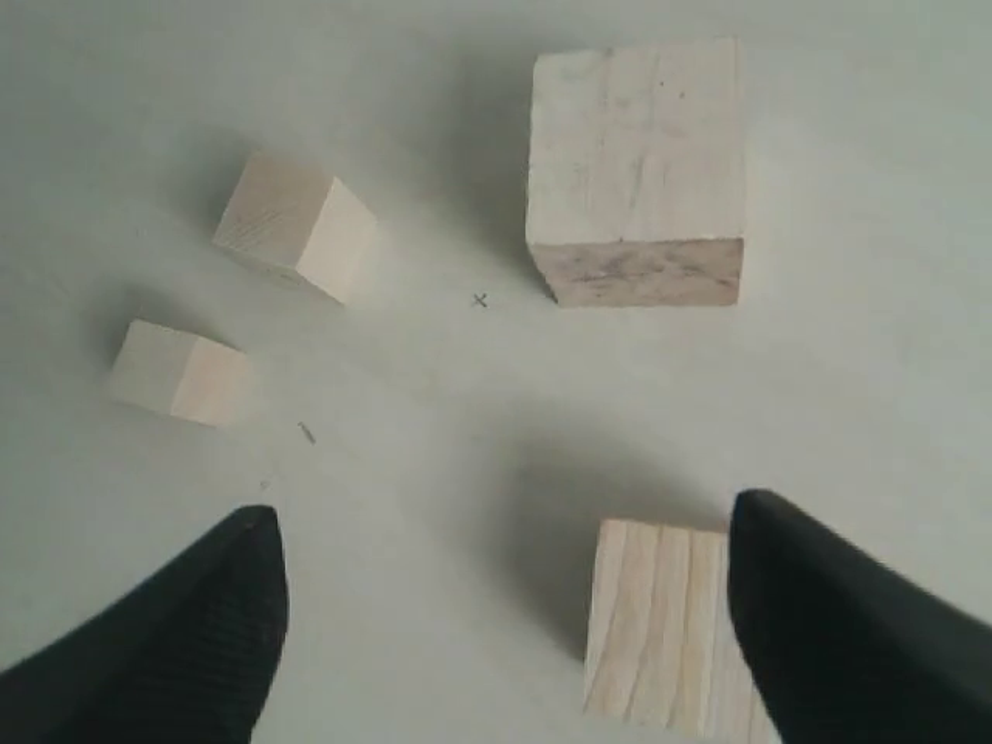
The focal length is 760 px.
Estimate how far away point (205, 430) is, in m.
0.385
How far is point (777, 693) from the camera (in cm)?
10.3
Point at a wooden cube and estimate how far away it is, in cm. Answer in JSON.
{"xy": [636, 185], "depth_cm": 27.1}
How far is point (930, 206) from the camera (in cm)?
32.2
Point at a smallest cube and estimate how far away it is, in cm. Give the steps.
Pixel: (174, 372)
Opposite edges: (167, 414), (192, 336)
Span in the image = sqrt((192 - 167)^2 + (414 - 336)^2) = 82 px
Real span ≈ 3.7 cm
Distance from the camera = focal length * real span / span in the image = 760 * 3.7 / 82 = 34.3 cm
